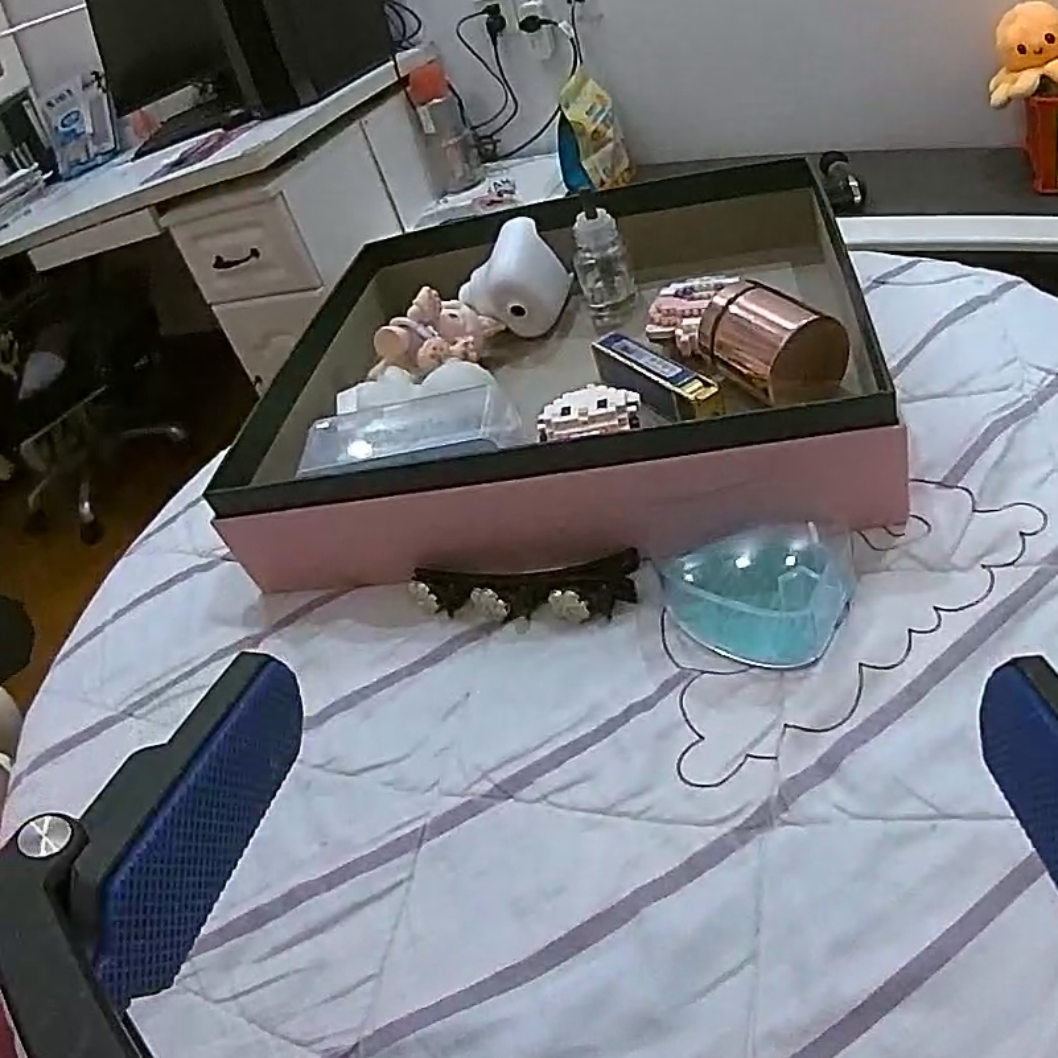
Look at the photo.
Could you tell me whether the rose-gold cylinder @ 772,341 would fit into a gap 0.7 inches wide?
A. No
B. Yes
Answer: A.
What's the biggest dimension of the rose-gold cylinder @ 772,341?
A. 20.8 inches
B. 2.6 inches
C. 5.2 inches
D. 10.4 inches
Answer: B.
